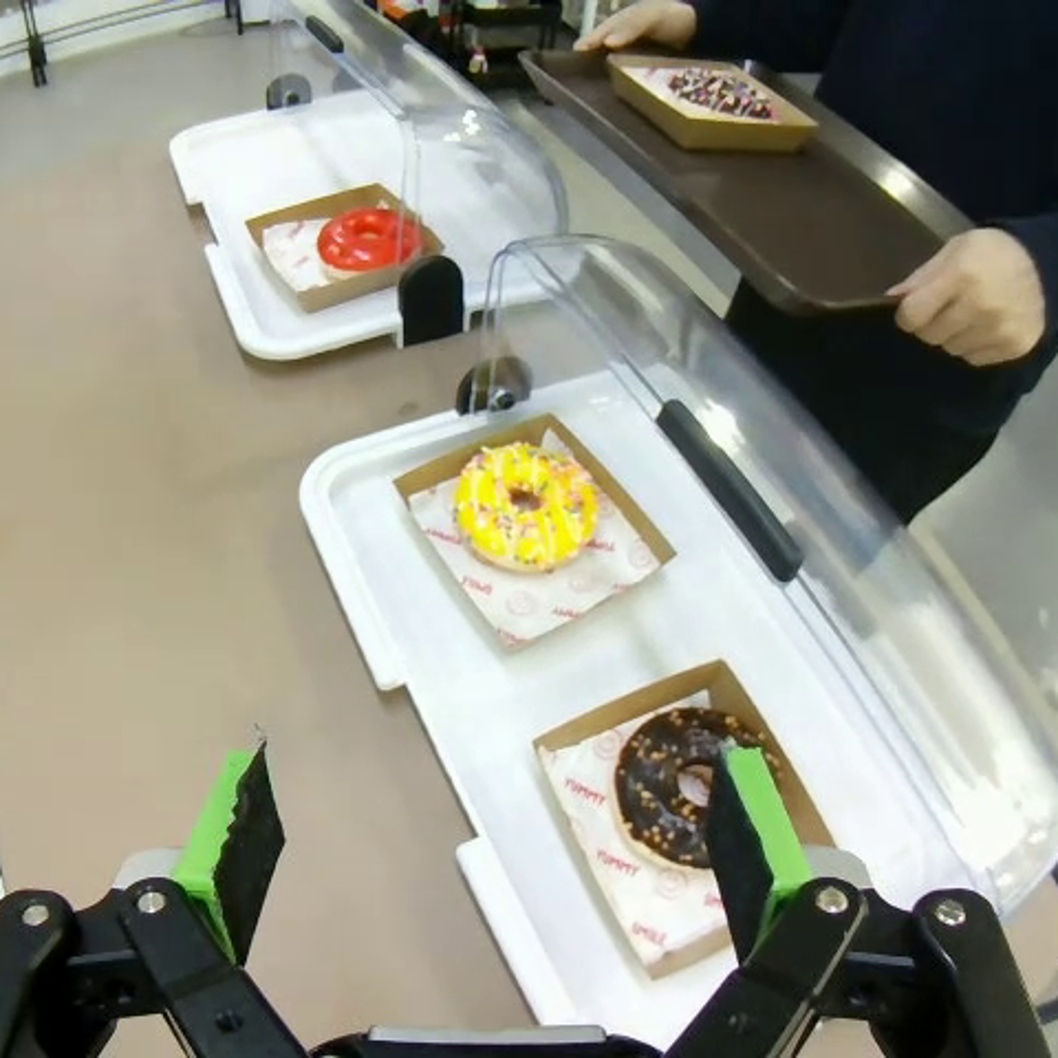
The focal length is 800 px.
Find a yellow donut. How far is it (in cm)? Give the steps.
Position in the image: (525, 501)
Endpoints: (457, 506), (596, 506)
Size in pixels = 596 - 457 = 139 px
Physical size ≈ 9.0 cm
Distance from the camera = focal length · physical size / size in pixels = 800 · 9.0 / 139 = 51.8 cm
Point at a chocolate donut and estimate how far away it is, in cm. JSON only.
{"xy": [682, 739], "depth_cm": 42.1}
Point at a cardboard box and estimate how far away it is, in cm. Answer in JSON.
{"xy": [697, 131], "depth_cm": 53.7}
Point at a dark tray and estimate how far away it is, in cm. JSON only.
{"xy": [823, 225], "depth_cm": 50.2}
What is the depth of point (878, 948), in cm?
8.5
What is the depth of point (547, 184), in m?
0.59
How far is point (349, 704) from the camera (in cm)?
45.9
